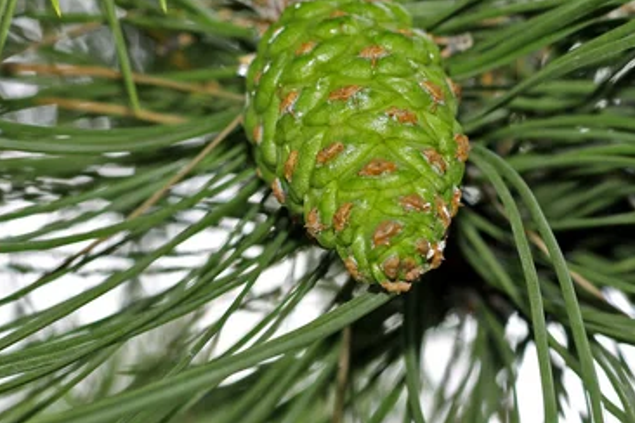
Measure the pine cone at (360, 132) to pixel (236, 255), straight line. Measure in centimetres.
The actual distance between the pine cone at (360, 132) and pixel (236, 255) is close to 4.1 centimeters.

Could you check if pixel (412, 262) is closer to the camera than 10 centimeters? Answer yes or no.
No

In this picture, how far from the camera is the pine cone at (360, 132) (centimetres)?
From the viewpoint of this photo, the pine cone at (360, 132) is 24.0 centimeters away.

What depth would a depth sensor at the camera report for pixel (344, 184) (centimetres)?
The z-distance from the camera to pixel (344, 184) is 23.6 centimeters.

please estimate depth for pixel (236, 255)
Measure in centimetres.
The z-distance from the camera to pixel (236, 255) is 26.3 centimeters.

